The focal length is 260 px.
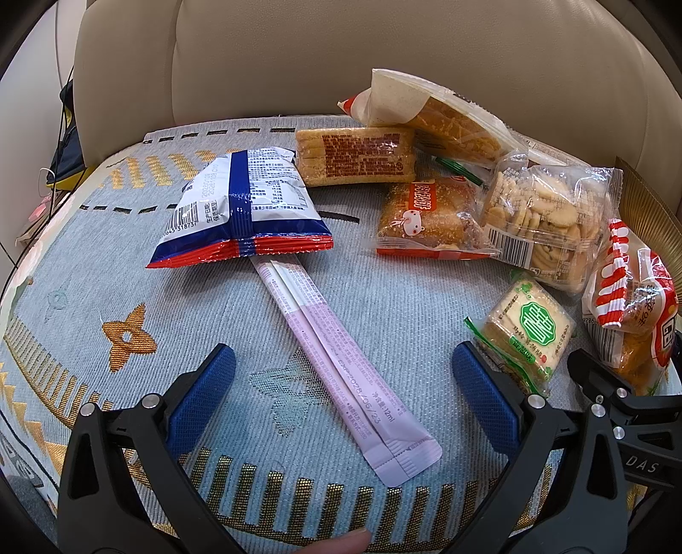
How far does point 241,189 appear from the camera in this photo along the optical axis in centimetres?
13.5

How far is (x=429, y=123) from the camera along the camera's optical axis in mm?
132

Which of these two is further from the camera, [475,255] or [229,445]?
[475,255]

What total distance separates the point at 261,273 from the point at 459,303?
110 mm

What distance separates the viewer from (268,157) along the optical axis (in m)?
0.162

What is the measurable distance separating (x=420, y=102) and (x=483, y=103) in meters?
0.175

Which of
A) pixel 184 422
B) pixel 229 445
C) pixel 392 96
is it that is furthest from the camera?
pixel 392 96

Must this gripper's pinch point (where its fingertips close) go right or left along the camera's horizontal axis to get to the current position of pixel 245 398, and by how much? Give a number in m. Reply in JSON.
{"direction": "left", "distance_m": 0.042}

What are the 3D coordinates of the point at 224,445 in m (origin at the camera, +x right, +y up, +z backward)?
(-0.049, -0.070, -0.088)

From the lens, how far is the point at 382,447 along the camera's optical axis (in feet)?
0.297

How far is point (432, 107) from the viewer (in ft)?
0.395

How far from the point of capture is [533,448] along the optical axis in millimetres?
44

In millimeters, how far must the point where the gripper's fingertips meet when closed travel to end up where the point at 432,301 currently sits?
56

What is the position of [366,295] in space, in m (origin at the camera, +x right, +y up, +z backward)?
(0.013, -0.007, -0.139)

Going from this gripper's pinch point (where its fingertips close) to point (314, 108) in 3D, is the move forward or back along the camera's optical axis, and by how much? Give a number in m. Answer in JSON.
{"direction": "forward", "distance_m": 0.111}

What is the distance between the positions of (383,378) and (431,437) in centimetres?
3.5

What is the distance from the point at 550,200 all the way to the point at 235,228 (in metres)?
0.179

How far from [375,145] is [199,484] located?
210mm

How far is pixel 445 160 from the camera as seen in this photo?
0.609 ft

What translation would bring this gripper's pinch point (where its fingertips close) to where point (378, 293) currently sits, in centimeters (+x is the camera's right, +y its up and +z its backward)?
(2.0, 2.8, -0.9)

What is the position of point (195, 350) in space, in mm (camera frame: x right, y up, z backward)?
(-72, -35, -113)

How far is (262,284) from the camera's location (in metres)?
0.138

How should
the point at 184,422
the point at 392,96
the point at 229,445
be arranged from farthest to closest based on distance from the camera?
the point at 392,96
the point at 229,445
the point at 184,422

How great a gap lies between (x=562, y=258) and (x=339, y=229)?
0.471 ft

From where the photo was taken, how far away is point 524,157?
12.0 cm

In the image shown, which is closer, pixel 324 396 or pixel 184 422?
pixel 184 422

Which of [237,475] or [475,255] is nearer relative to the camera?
[237,475]
